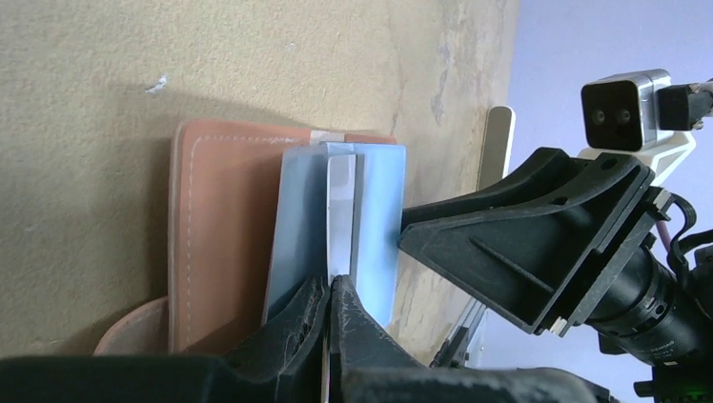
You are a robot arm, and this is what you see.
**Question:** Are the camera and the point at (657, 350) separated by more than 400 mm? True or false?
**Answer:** false

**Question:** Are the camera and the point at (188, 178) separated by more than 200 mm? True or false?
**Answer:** false

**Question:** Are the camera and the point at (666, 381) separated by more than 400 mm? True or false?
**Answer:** false

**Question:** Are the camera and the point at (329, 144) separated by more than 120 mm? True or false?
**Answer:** true

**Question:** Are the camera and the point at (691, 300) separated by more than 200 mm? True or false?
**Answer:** true

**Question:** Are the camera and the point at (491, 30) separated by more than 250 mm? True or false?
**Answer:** true

